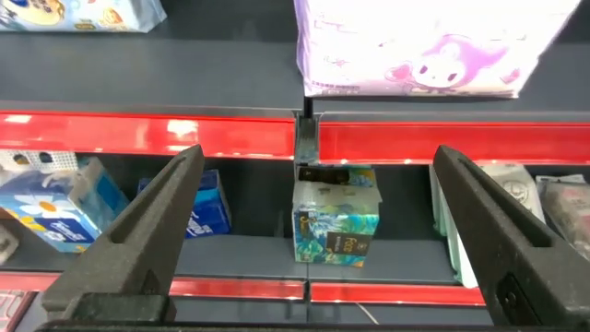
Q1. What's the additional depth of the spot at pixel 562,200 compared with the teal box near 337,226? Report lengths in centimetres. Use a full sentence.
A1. From the camera, the spot at pixel 562,200 is more distant than the teal box near 337,226 by 15.0 centimeters.

